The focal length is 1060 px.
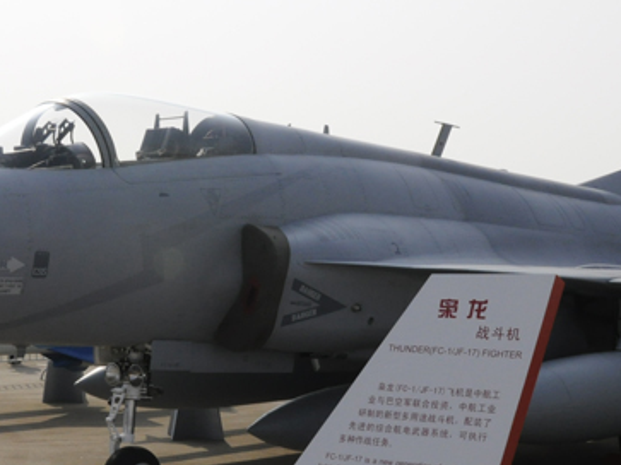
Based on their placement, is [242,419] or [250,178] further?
[242,419]

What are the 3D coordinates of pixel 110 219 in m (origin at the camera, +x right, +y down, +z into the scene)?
(-1.33, -0.08, 7.00)

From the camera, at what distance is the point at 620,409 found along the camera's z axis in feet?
27.3

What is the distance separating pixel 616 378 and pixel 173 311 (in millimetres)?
3430

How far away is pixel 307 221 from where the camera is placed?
8.24 metres

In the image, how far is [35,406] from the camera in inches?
565

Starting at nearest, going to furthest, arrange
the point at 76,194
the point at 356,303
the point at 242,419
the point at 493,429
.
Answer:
the point at 493,429
the point at 76,194
the point at 356,303
the point at 242,419

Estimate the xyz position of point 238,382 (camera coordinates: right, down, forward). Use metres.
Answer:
(-0.55, 1.13, 8.07)

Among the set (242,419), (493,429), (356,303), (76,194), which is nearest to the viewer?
(493,429)

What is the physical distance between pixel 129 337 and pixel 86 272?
2.28 feet

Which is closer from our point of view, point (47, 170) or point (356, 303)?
point (47, 170)

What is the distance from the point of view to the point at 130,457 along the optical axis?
7.09 m

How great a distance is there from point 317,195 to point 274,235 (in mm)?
835

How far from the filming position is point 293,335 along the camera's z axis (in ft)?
25.5

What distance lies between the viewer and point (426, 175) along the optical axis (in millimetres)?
9774

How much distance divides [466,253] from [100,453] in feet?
13.2

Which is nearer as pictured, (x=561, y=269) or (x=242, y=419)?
(x=561, y=269)

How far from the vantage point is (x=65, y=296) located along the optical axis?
6.78m

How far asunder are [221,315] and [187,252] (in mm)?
623

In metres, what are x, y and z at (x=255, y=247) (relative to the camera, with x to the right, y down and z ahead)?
(-0.40, 0.11, 7.74)

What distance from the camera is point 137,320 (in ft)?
23.8

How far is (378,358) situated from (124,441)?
10.4 feet

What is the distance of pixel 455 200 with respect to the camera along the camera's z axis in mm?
9797
